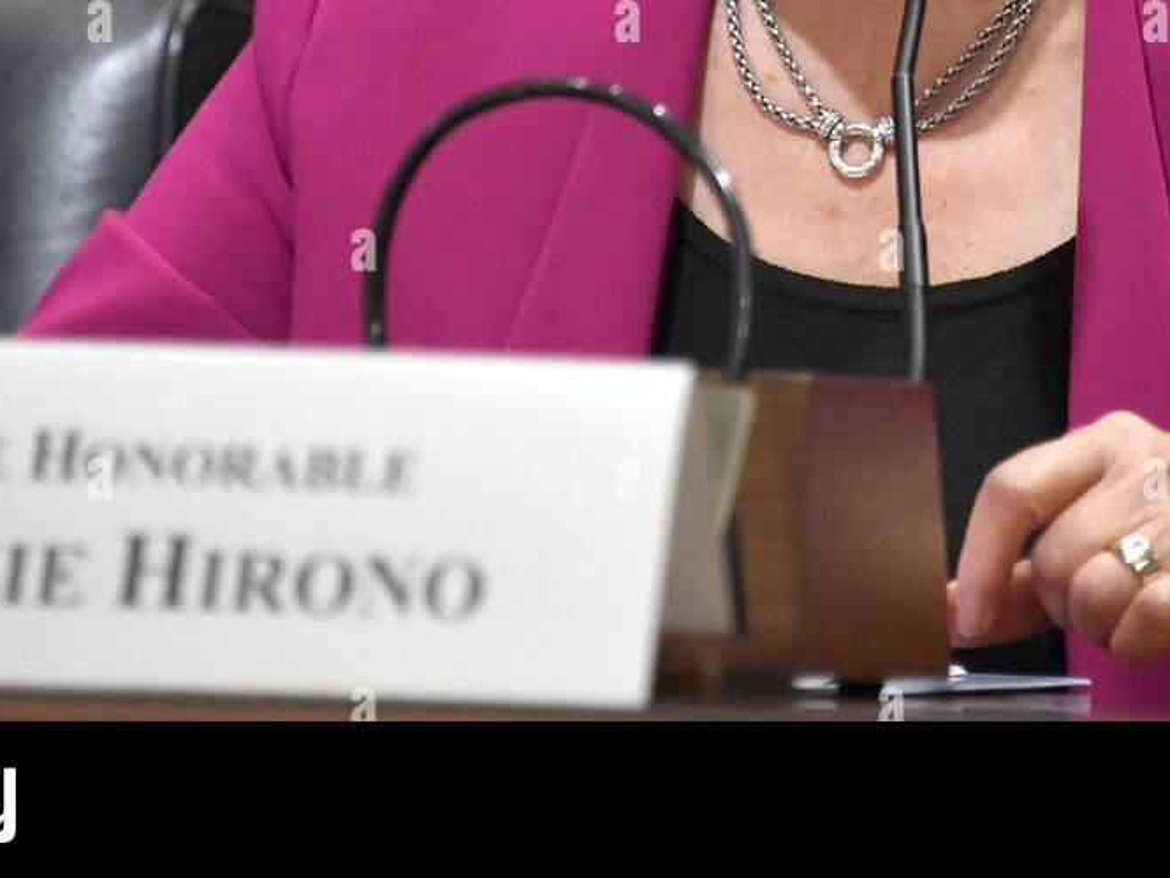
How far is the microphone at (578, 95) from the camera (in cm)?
265.5
